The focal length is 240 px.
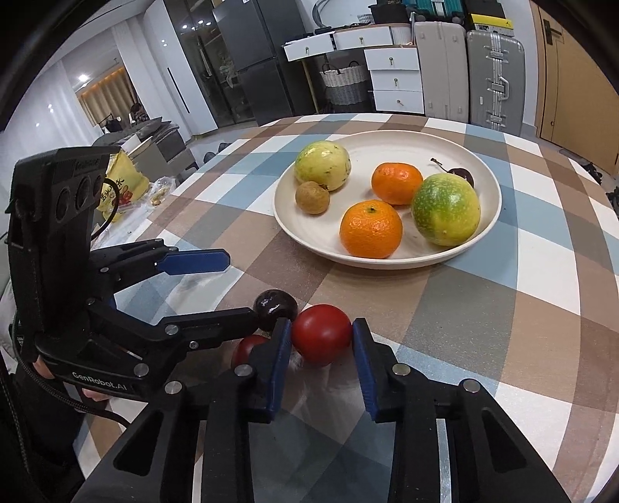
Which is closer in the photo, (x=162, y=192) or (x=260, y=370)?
(x=260, y=370)

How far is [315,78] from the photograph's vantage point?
1651 millimetres

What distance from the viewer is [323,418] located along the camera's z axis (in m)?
0.118

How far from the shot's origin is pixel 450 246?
151mm

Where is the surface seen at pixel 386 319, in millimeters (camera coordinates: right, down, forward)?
(43, 33, 148)

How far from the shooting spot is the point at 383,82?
4.283ft

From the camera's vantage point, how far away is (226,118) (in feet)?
8.320

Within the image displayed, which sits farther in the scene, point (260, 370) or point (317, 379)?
point (317, 379)

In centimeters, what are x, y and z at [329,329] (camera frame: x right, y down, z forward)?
(0.4, 3.1, 11.6)

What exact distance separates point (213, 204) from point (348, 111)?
1877mm

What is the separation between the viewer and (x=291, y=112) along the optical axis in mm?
1876

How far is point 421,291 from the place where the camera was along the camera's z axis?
0.153 m

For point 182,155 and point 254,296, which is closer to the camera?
point 254,296

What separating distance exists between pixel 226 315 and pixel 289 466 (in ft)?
0.322

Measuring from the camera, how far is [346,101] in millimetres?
1597

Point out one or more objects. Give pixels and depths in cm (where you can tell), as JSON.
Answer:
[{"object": "white plate", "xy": [491, 221], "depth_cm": 13.7}, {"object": "dark plum", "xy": [276, 305], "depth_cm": 14.8}, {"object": "yellow bag", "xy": [120, 186]}, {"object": "red tomato", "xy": [322, 334], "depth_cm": 11.5}]

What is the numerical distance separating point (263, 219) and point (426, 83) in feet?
5.435

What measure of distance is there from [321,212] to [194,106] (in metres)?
3.671
